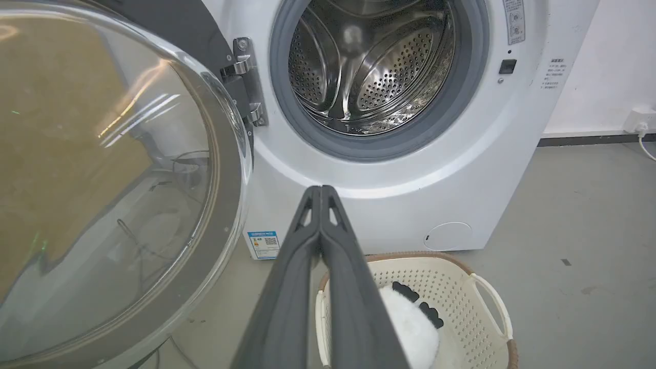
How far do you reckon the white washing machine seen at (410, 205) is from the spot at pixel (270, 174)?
11.9 inches
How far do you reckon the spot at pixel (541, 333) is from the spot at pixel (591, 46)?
38.2 inches
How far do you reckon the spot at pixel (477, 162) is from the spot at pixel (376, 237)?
10.9 inches
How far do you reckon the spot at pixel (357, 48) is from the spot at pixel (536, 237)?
29.4 inches
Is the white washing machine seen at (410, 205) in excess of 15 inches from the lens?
Yes
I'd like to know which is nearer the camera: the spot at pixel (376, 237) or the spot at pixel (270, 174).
The spot at pixel (270, 174)
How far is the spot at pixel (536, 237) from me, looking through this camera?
27.6 inches
